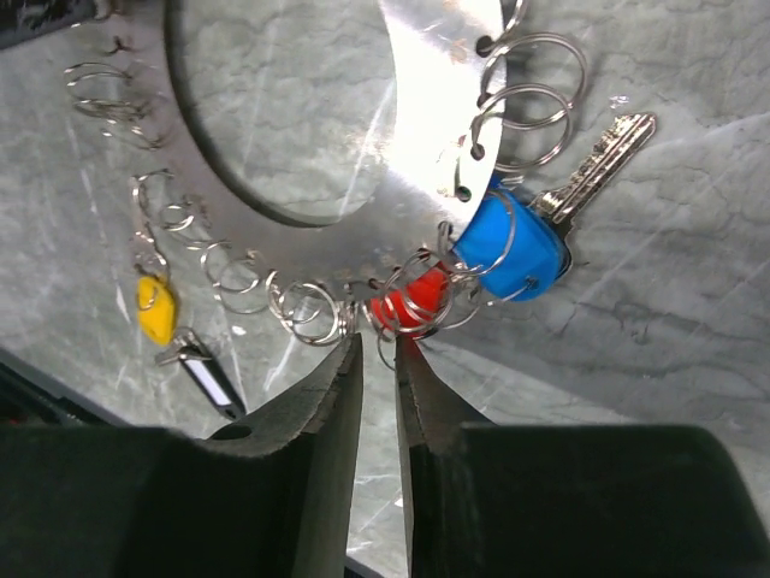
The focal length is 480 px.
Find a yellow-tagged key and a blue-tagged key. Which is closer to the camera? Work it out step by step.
Yellow-tagged key: at (157, 304), depth ≈ 22.4 cm
Blue-tagged key: at (535, 261), depth ≈ 12.0 cm
Compare the depths: 12.0 < 22.4
Answer: blue-tagged key
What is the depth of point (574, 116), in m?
0.108
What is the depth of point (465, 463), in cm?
3.2
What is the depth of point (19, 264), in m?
0.294
